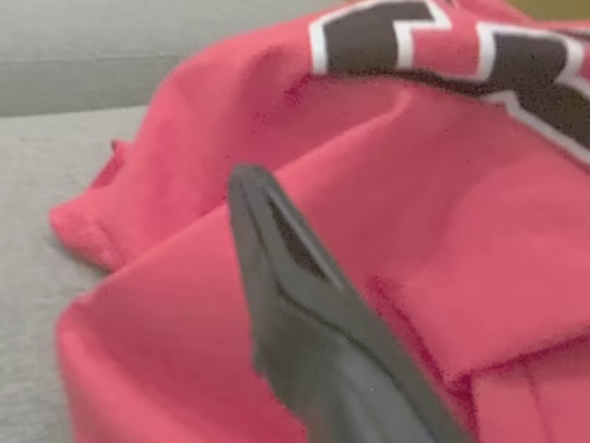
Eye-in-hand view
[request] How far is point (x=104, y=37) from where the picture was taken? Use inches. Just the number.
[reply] 19.6
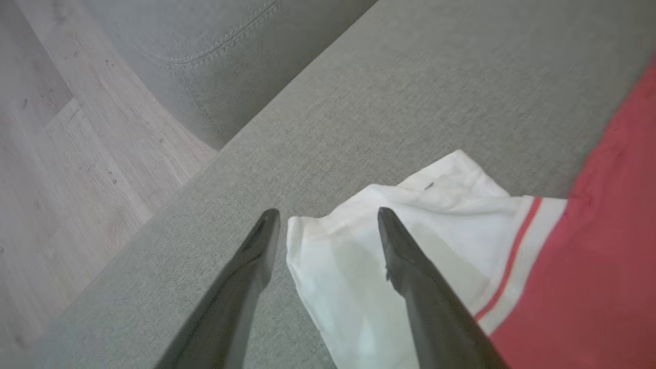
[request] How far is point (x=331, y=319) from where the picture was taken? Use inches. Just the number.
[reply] 5.3
